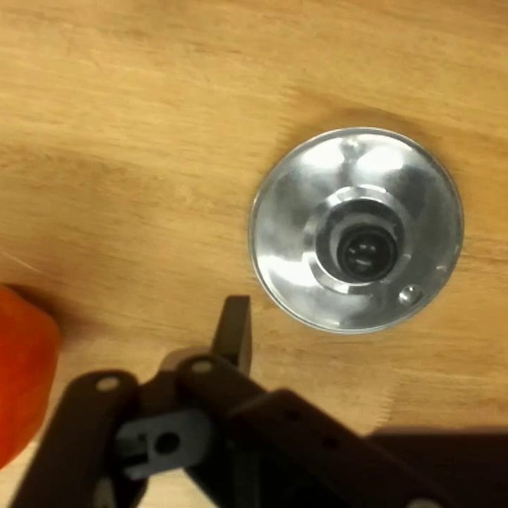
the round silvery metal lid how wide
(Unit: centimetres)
9.5
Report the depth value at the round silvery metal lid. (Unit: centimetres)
22.7
